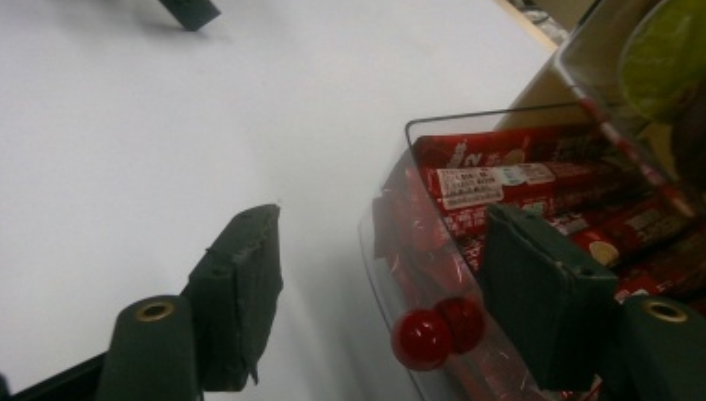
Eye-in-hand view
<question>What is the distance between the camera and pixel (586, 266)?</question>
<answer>7.1 centimetres.</answer>
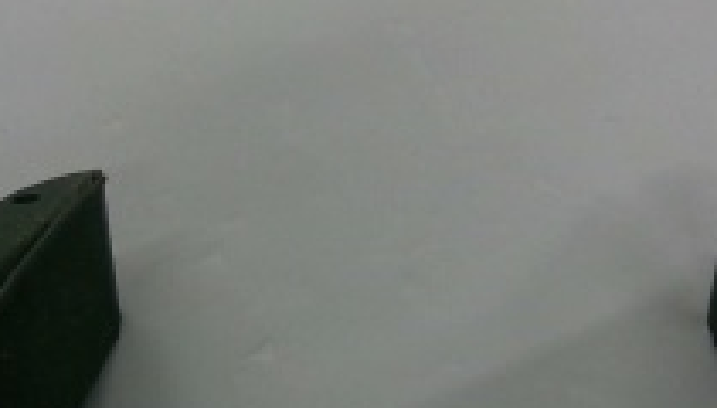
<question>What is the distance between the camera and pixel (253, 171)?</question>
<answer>11.5 centimetres.</answer>
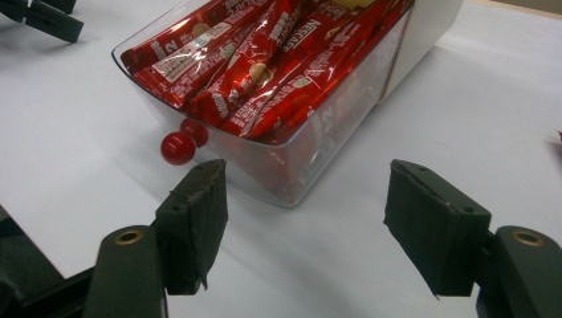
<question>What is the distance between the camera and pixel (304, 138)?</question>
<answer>12.1 centimetres.</answer>
